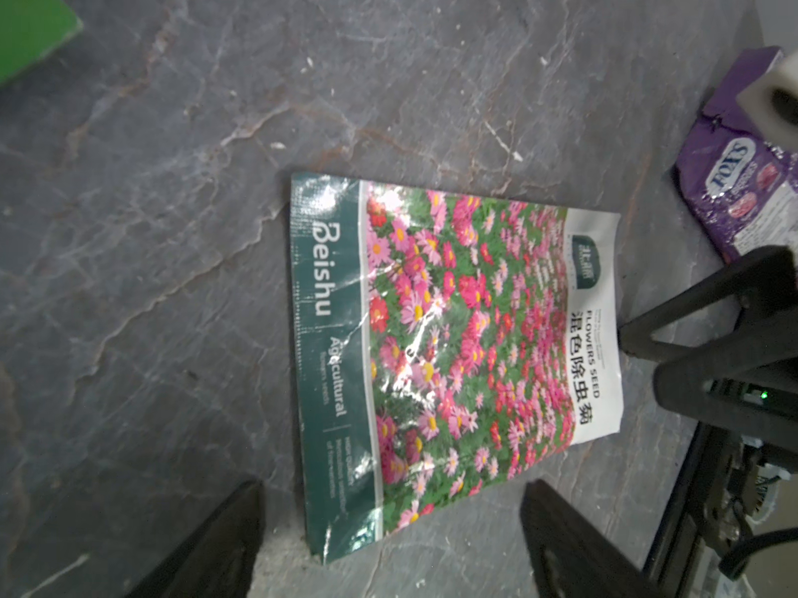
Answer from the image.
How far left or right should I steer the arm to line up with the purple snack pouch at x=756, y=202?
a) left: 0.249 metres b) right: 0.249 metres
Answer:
b
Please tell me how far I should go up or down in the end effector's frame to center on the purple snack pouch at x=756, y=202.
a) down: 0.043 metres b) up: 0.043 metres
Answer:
b
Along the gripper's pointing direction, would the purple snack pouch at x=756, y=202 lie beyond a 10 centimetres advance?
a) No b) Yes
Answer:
b
